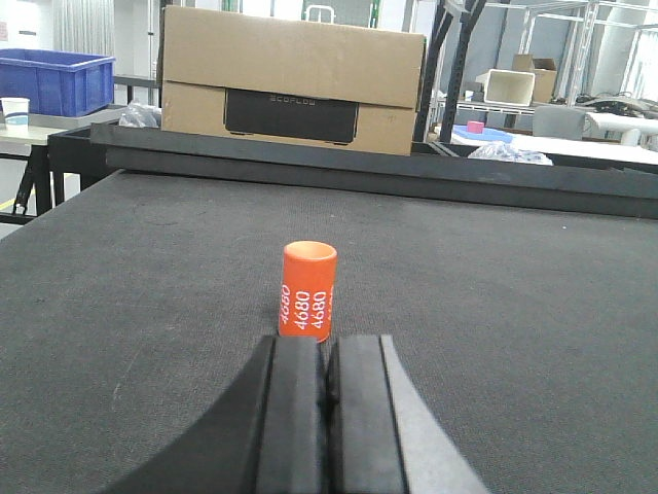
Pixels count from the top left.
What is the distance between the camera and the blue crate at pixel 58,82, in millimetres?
approx. 1334 millimetres

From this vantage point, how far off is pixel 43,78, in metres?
approx. 1.332 metres

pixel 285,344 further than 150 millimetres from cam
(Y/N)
N

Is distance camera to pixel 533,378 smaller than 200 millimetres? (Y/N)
N

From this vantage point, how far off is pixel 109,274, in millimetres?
approx. 530 millimetres

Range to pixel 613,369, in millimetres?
approx. 436 millimetres

